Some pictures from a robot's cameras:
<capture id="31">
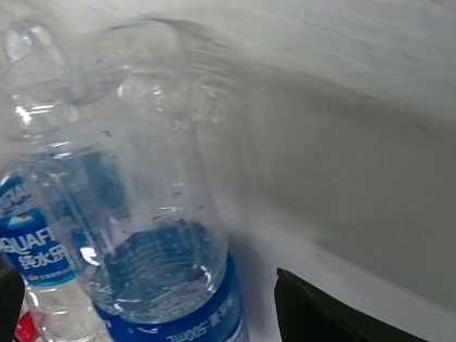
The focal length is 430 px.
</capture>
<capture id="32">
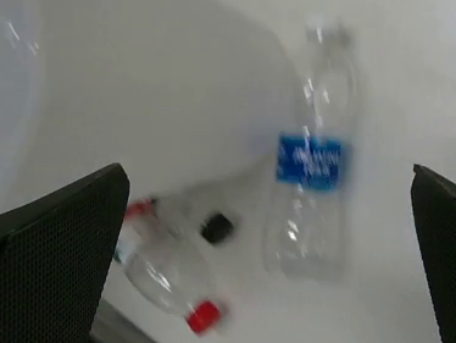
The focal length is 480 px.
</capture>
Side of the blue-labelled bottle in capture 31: left.
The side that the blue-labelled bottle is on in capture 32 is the right.
